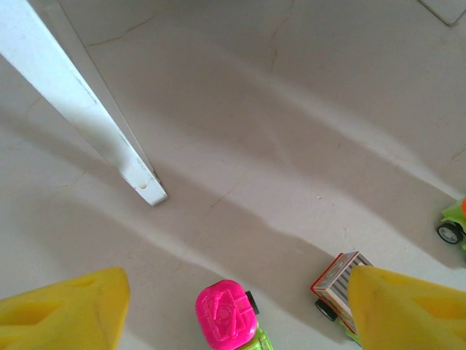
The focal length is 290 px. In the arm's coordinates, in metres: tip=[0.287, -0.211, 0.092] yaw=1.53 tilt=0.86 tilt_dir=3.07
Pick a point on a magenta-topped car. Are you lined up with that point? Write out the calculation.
Magenta-topped car: at (227, 315)
Spot straight below the gripper: (234, 286)
Offset right in the picture ≈ -0.003 m
Offset up in the picture ≈ -0.013 m
Picture right, in the arm's axes = (cos(yaw), sin(yaw)) = (cos(1.53), sin(1.53)) = (0.041, 0.999)
Picture up, in the arm's axes = (-sin(yaw), cos(yaw)) = (-0.999, 0.041)
Move = offset right × picture right + offset up × picture up = -0.003 × (0.041, 0.999) + (-0.013) × (-0.999, 0.041) = (0.013, -0.004) m
Target = tip + move = (0.287, -0.211) + (0.013, -0.004) = (0.300, -0.215) m
Distance to move = √(0.013² + (-0.004)²) = 0.014 m
Lined up (within 0.02 m)? 0.014 < 0.02, so yes
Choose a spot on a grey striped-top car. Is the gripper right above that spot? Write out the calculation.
Grey striped-top car: at (339, 283)
Spot straight below the gripper: (234, 286)
Offset right in the picture ≈ 0.048 m
Offset up in the picture ≈ 0.000 m
Picture right, in the arm's axes = (cos(yaw), sin(yaw)) = (cos(1.53), sin(1.53)) = (0.041, 0.999)
Picture up, in the arm's axes = (-sin(yaw), cos(yaw)) = (-0.999, 0.041)
Move = offset right × picture right + offset up × picture up = 0.048 × (0.041, 0.999) + 0.000 × (-0.999, 0.041) = (0.002, 0.048) m
Target = tip + move = (0.287, -0.211) + (0.002, 0.048) = (0.289, -0.163) m
Distance to move = √(0.002² + 0.048²) = 0.048 m
Lined up (within 0.02 m)? 0.048 ≥ 0.02, so no
